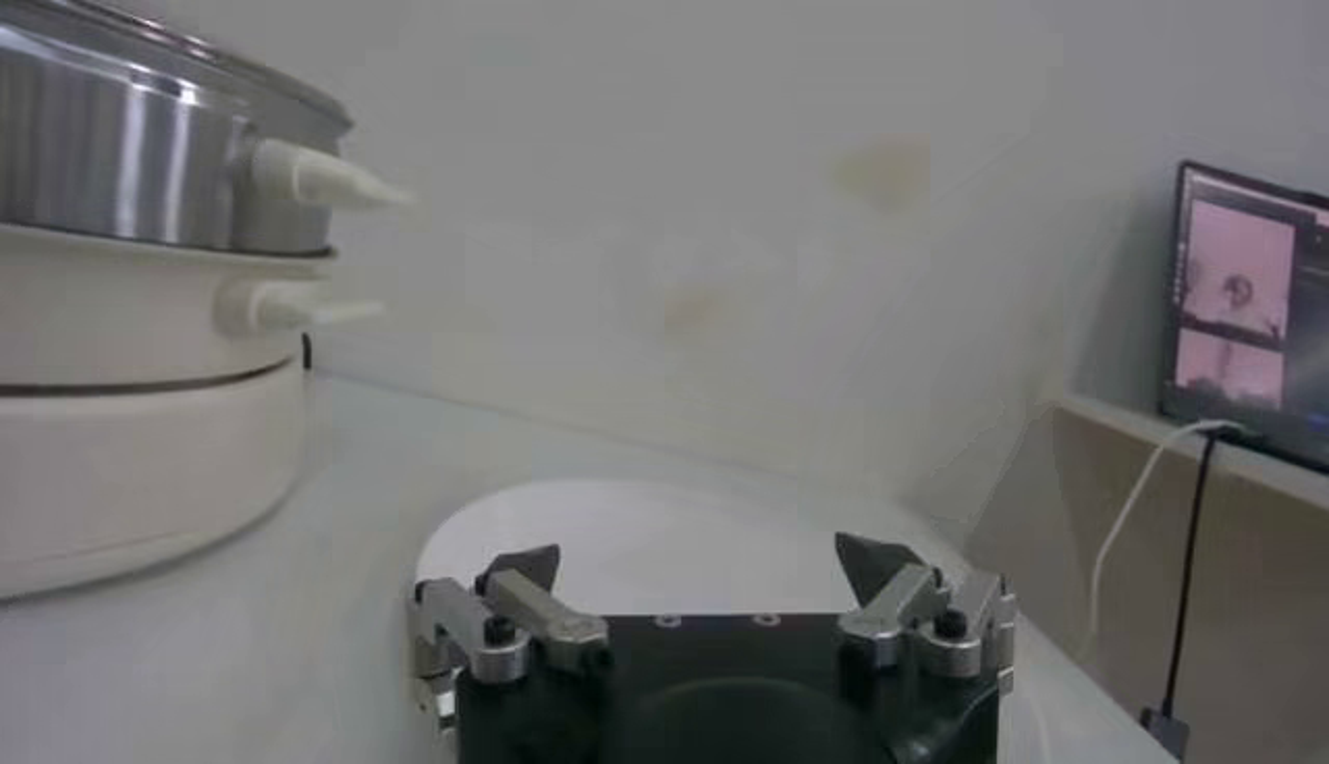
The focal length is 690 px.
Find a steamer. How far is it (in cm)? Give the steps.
Location: (123, 449)
Opposite edges: (205, 44), (205, 547)
Size in pixels = 547 − 44 = 503 px
True size ≈ 21.9 cm
Distance = focal length × true size ÷ size in pixels = 690 × 21.9 ÷ 503 = 30.0 cm
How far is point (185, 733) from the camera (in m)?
0.233
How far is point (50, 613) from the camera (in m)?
0.273
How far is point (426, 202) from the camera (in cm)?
66.5
